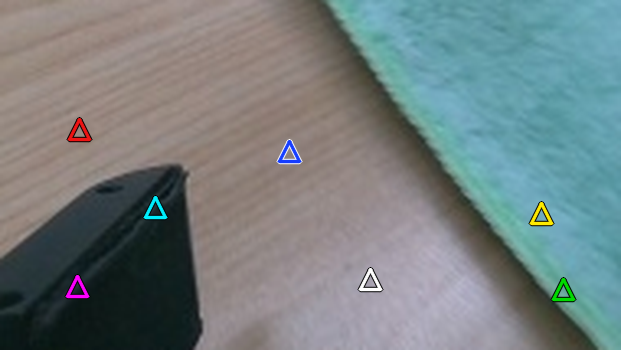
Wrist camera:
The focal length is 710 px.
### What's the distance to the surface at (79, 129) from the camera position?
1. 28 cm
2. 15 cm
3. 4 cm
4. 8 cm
2

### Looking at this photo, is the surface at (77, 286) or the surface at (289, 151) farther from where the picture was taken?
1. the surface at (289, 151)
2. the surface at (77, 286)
1

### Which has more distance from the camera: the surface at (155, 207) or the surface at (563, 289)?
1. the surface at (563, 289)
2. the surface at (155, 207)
1

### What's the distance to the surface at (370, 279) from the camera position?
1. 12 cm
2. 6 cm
1

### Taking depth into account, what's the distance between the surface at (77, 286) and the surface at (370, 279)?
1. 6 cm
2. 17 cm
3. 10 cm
1

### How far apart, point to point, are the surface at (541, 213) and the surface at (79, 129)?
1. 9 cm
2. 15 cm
1

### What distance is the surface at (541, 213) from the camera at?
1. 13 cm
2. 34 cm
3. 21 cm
1

